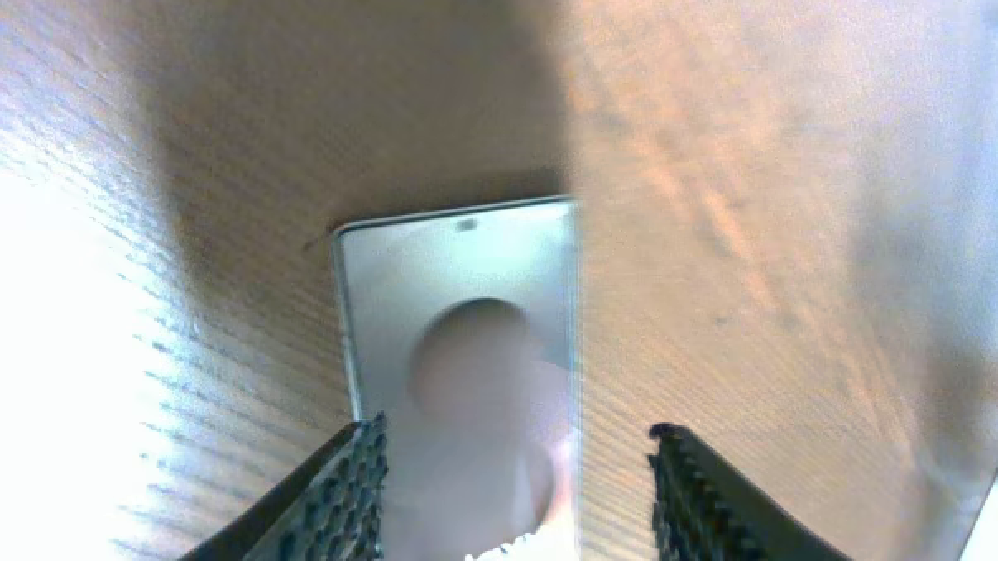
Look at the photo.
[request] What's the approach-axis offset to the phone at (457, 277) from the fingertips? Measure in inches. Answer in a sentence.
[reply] The forward offset of the phone at (457, 277) from the gripper's fingertips along the approach axis is 2.9 in.
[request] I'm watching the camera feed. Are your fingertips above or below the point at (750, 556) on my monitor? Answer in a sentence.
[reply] The fingertips appear above the point at (750, 556) in the photo.
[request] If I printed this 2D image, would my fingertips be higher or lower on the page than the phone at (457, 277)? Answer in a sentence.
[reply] The fingertips are lower in the 2D image.
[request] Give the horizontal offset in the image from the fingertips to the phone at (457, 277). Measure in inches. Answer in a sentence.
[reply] Laterally, the phone at (457, 277) lies away from the gripper tips by 0.9 in left.
